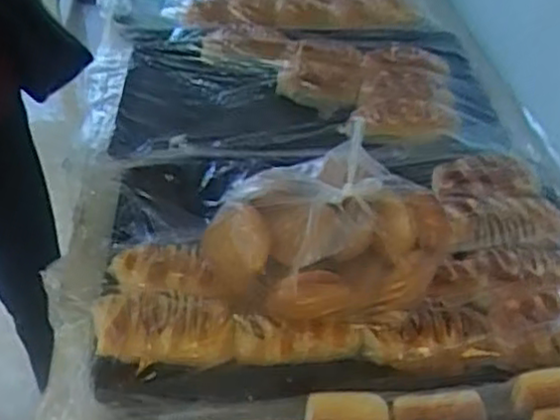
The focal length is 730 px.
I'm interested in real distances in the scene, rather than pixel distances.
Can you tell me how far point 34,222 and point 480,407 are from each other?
0.747 meters

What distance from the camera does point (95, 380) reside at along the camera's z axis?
740 mm

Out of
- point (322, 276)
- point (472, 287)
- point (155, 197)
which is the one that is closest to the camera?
point (322, 276)

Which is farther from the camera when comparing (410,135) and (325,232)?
(410,135)

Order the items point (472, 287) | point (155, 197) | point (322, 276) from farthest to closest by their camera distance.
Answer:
point (155, 197), point (472, 287), point (322, 276)

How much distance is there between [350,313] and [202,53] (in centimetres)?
67.2

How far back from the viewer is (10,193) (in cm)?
110.7

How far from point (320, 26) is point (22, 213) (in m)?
0.630

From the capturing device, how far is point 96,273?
0.864m

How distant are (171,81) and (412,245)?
61.1 centimetres

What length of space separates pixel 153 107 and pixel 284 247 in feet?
1.790

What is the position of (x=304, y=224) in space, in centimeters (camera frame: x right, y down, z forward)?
(2.5, 1.5, 75.9)

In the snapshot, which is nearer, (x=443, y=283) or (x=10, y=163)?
(x=443, y=283)

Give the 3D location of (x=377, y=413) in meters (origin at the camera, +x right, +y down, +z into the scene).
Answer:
(0.095, 0.198, 0.711)

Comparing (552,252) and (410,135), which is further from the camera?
(410,135)

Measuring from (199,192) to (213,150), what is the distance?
0.265 ft

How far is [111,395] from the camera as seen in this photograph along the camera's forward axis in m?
0.727

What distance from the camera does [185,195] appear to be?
3.366ft

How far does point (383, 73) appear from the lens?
3.875ft

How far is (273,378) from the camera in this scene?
0.751 meters

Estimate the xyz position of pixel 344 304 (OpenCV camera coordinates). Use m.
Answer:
(0.066, 0.097, 0.749)

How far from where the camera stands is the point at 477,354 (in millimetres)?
764

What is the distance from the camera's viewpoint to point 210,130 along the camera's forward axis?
1.135 m
